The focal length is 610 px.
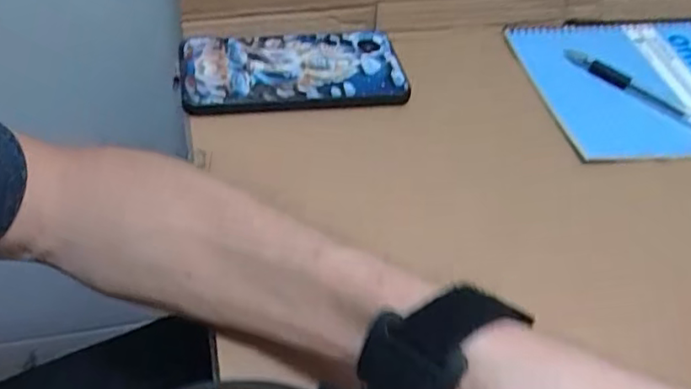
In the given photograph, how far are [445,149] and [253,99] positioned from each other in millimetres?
140

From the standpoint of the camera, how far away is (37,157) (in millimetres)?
332

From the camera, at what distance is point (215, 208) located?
0.989 feet

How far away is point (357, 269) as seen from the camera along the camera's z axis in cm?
25.3

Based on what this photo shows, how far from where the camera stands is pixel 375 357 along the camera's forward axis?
22.7 centimetres

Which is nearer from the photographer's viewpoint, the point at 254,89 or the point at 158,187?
the point at 158,187

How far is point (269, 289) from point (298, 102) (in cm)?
18.4

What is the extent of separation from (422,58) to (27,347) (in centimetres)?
66.5

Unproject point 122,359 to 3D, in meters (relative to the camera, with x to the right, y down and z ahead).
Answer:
(-0.197, 0.145, 0.528)

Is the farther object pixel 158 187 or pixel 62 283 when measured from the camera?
pixel 62 283

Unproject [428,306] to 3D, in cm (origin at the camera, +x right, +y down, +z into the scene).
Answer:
(2.9, 4.0, 22.7)

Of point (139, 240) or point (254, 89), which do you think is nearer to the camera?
point (139, 240)

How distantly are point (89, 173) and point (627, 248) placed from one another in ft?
1.223

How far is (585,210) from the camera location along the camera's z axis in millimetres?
448

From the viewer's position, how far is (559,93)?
48.1 centimetres

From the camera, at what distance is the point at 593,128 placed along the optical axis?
0.472 meters

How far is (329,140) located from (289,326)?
19.3 cm

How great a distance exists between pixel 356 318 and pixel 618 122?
31.1 centimetres

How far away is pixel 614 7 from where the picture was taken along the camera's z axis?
1.768 feet

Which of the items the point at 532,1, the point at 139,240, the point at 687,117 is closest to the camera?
the point at 139,240

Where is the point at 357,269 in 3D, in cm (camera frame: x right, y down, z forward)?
(0.4, 3.0, 25.3)

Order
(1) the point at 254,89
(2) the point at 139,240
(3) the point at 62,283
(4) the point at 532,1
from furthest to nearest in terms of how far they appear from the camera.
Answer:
(3) the point at 62,283 → (4) the point at 532,1 → (1) the point at 254,89 → (2) the point at 139,240

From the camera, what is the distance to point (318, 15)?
1.557 feet
